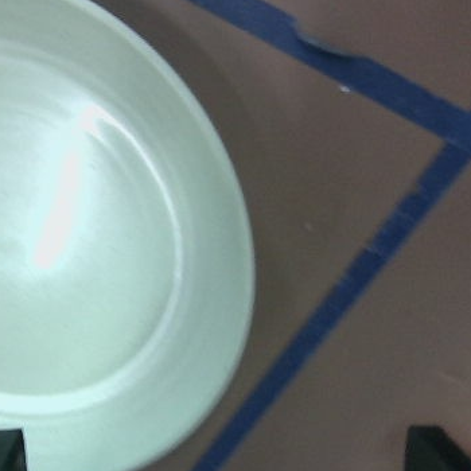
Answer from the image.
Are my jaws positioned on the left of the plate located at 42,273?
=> no
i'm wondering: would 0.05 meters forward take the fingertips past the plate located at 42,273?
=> no
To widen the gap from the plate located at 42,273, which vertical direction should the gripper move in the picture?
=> down
